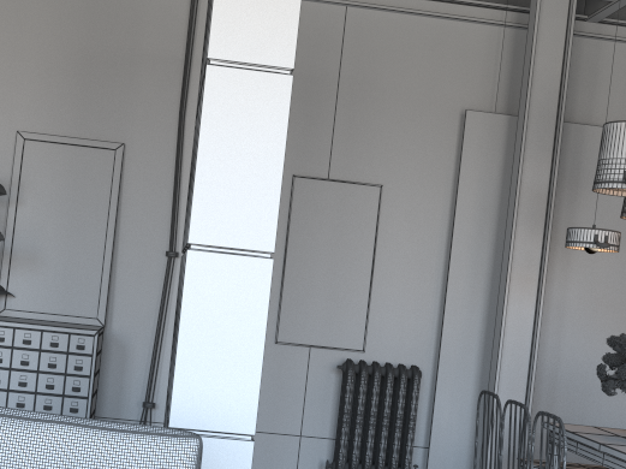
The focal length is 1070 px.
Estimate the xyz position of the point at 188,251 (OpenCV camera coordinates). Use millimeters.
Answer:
(-553, 77, 4701)

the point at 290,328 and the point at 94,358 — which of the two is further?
the point at 290,328

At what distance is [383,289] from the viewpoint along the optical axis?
8493 mm

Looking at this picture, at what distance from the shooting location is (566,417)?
8.49 metres

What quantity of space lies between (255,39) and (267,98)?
264 millimetres

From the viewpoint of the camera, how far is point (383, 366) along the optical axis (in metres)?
8.47

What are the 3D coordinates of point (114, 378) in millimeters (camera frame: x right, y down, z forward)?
(-1542, 1115, 8180)

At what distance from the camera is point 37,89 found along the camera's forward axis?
322 inches

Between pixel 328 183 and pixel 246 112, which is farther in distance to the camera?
pixel 328 183

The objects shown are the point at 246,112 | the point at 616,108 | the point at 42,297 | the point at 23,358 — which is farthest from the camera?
the point at 616,108

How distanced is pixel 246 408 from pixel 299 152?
4.00 m

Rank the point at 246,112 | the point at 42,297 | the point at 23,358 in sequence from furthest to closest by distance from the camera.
1. the point at 42,297
2. the point at 23,358
3. the point at 246,112

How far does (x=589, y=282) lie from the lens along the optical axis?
855cm

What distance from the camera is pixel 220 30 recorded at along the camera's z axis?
15.6ft

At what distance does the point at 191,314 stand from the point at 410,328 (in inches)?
160

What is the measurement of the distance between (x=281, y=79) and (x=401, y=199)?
3.87 meters

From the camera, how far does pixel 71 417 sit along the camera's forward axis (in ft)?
12.3

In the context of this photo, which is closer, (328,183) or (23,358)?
(23,358)

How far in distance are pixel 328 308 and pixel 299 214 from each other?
774 millimetres

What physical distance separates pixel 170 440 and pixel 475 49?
224 inches

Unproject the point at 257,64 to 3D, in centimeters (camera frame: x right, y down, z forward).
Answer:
(-25, -75, 478)

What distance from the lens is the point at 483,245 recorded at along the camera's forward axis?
8.44 meters

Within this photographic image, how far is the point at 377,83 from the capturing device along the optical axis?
8551mm
